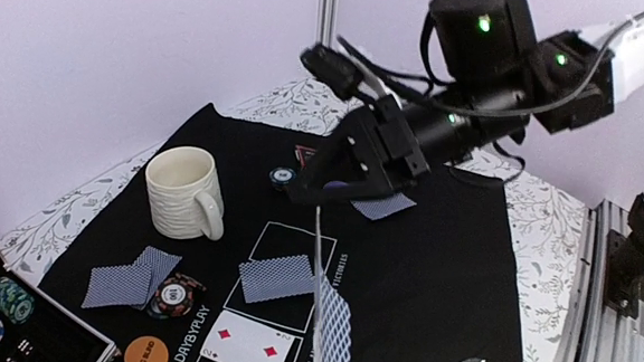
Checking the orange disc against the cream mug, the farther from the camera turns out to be the cream mug.
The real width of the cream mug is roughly 9.0 centimeters.
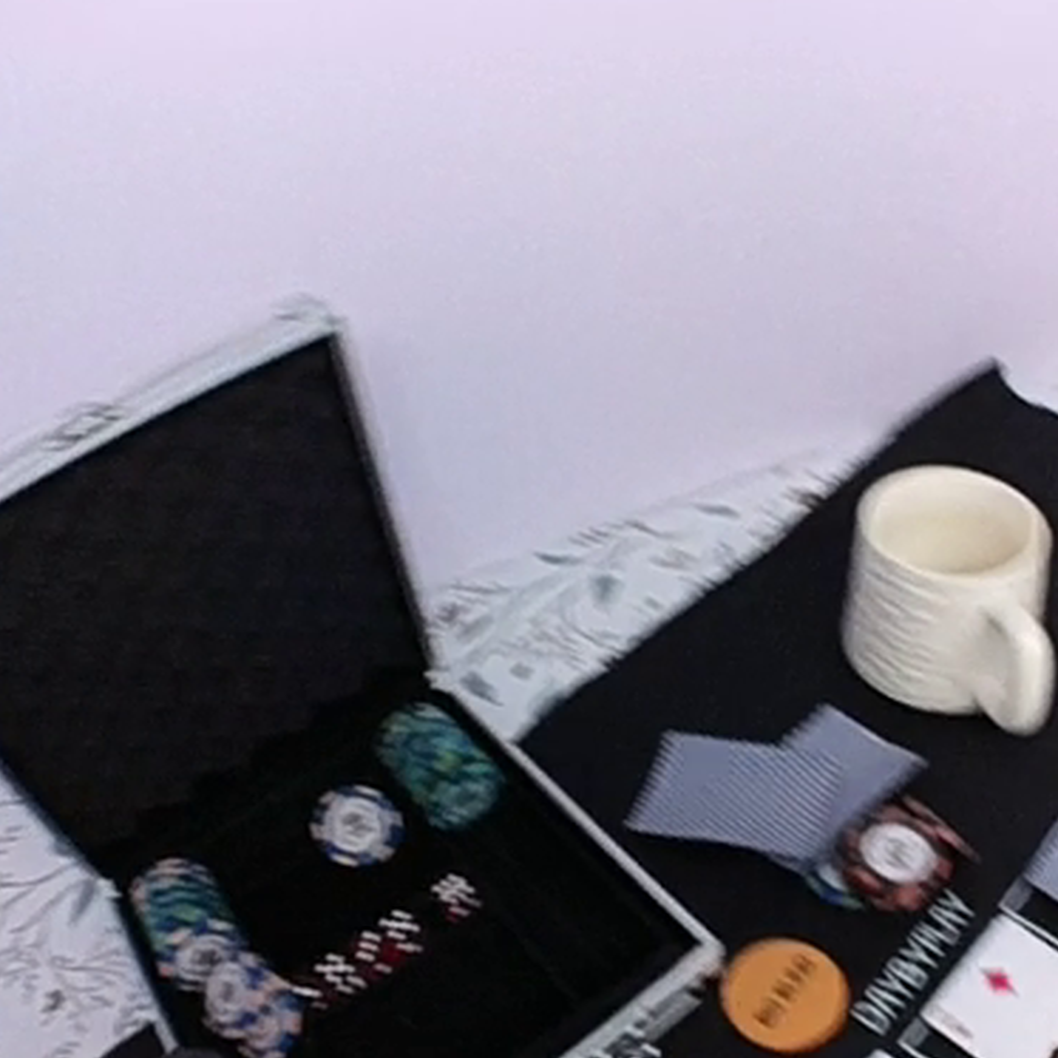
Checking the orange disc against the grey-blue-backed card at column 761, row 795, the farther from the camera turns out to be the grey-blue-backed card.
